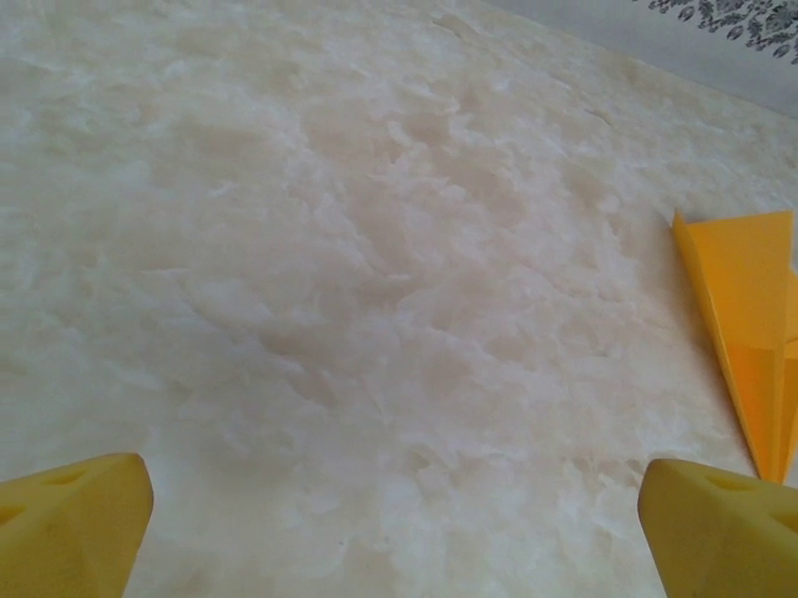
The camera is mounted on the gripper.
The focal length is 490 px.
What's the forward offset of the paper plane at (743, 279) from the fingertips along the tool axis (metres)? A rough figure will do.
About 0.23 metres along the axis.
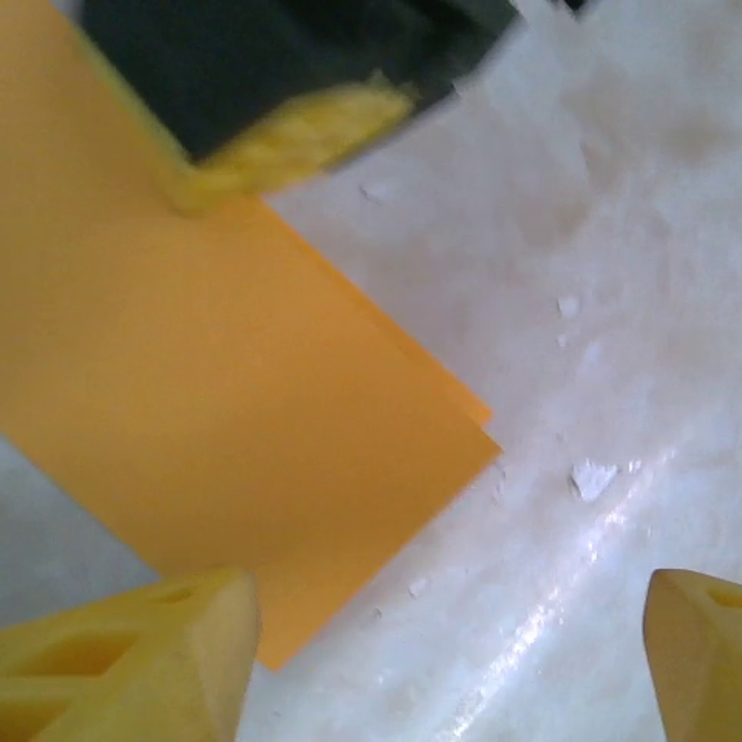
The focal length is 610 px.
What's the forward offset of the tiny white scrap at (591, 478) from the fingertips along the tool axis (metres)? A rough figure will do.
About 0.09 metres along the axis.
